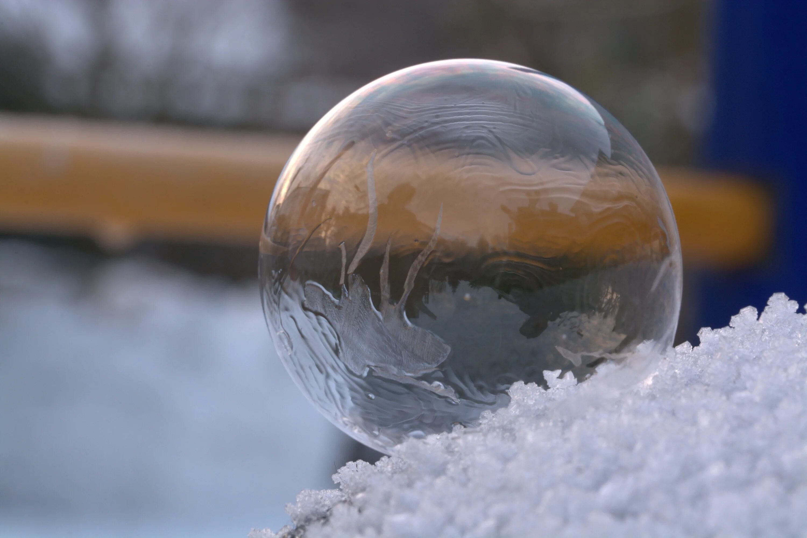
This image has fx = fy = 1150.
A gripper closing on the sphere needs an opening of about 44 mm.
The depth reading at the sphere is 120 mm.
